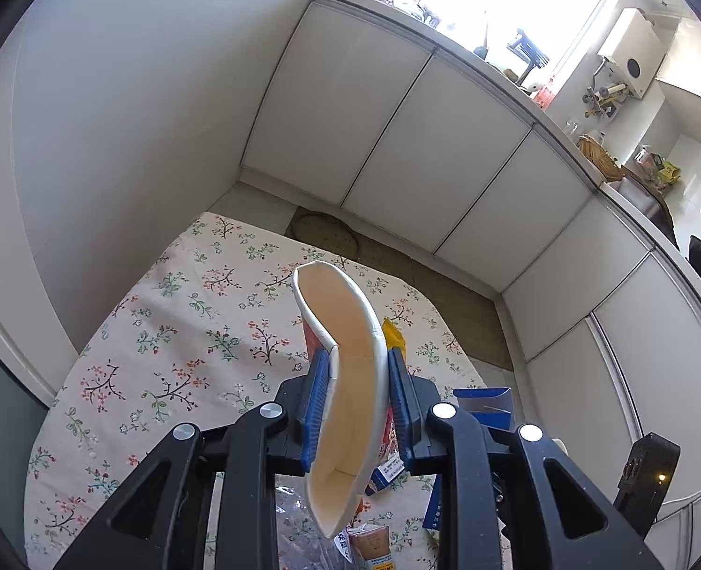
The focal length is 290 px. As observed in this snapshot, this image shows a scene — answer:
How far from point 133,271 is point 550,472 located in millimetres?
676

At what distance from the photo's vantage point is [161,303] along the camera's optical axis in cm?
28.7

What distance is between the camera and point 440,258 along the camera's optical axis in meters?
1.102

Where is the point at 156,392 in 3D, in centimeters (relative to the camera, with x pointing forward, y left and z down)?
(23.1, 19.7, 10.8)

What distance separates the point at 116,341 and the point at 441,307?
99.2cm

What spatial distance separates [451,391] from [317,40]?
36.77 inches

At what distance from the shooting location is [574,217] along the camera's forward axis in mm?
877

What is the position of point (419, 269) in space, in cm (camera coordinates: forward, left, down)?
(112.8, -27.3, -6.2)

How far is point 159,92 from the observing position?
29.9cm

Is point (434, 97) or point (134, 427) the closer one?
point (134, 427)

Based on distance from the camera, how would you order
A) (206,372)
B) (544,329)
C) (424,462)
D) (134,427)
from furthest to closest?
(544,329) > (206,372) > (134,427) > (424,462)

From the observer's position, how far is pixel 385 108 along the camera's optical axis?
745mm

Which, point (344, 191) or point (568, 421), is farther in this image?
point (344, 191)

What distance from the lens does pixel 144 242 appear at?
1.615ft

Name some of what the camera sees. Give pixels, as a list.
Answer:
- crushed red instant-noodle cup (345, 391)

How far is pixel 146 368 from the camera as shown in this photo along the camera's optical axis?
0.788ft

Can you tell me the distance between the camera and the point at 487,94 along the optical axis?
0.664 m

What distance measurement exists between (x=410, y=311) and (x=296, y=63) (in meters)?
0.774
